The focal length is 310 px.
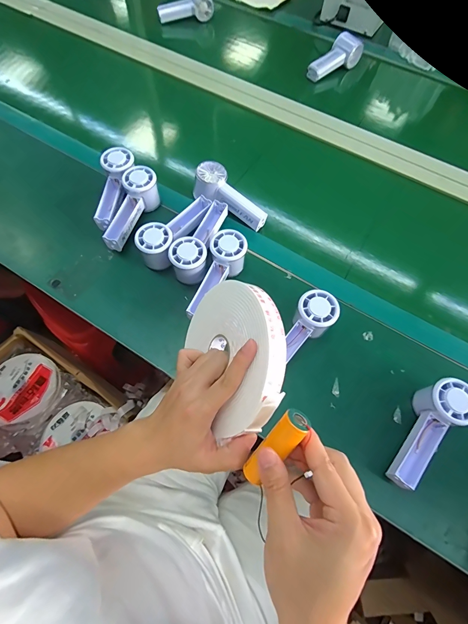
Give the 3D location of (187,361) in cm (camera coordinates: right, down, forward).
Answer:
(-4.8, 5.1, 32.4)

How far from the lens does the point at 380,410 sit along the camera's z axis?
445 millimetres

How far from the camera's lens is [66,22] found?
92.1 cm

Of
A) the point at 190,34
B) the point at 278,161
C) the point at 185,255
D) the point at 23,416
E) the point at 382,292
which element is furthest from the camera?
the point at 278,161

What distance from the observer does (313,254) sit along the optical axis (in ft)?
1.846

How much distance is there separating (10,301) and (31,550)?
1062 millimetres

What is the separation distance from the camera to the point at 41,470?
33.7 cm

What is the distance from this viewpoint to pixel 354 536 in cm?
19.2

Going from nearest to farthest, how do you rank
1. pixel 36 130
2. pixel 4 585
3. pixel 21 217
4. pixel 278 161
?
pixel 4 585, pixel 21 217, pixel 36 130, pixel 278 161

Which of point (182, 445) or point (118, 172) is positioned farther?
point (118, 172)

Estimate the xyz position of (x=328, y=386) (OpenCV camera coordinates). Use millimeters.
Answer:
(138, 109, 458)

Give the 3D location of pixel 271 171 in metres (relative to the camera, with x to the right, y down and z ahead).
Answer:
(0.182, -0.674, 1.506)

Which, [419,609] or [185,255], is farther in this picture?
[419,609]

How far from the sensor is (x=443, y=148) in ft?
4.080

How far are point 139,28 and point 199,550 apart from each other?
65.34 inches

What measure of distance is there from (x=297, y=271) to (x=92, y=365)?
25.70 inches

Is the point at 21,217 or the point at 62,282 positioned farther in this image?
the point at 21,217

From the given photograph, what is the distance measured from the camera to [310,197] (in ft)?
4.736

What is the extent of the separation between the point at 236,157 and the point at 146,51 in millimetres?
631

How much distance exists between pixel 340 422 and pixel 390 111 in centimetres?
94.5

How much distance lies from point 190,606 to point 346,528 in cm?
25.0

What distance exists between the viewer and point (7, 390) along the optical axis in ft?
2.801

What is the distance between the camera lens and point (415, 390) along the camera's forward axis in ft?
1.505
